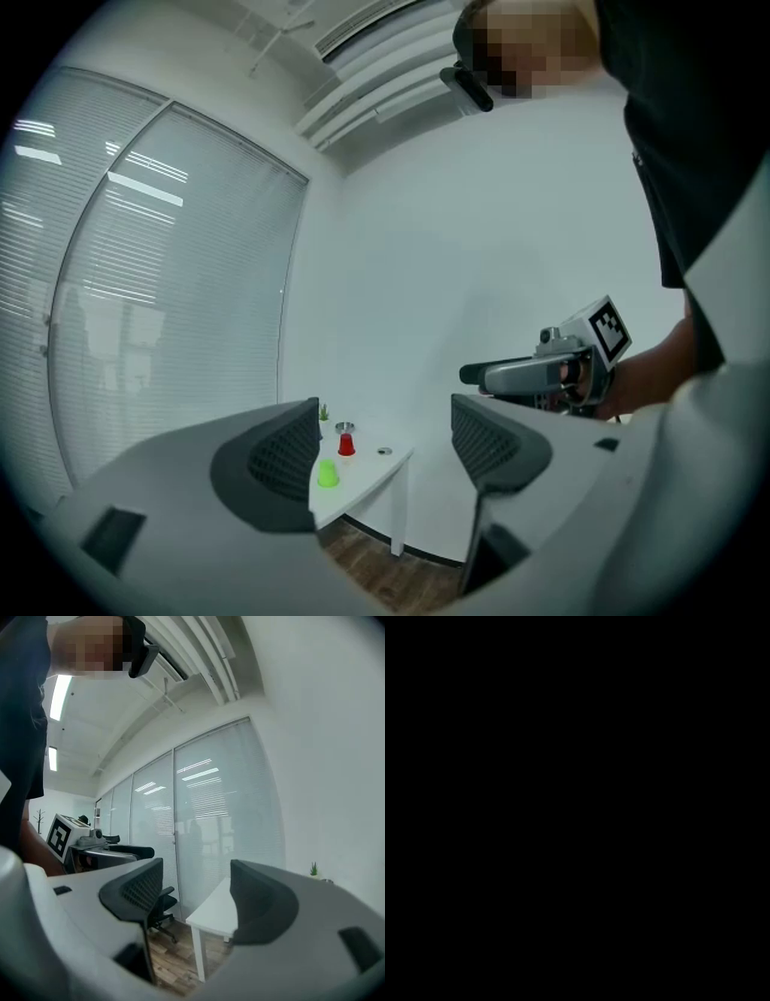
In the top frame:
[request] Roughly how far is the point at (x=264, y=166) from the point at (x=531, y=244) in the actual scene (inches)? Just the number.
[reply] 59.4
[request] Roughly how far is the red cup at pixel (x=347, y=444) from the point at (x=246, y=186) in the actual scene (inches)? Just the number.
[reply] 55.1
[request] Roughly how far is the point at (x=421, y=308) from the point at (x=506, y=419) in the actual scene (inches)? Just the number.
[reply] 29.8
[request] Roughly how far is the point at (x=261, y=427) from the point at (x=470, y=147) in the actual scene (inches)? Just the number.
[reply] 52.7
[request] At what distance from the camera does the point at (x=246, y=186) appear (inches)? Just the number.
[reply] 30.2
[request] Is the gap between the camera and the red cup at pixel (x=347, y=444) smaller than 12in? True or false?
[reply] False
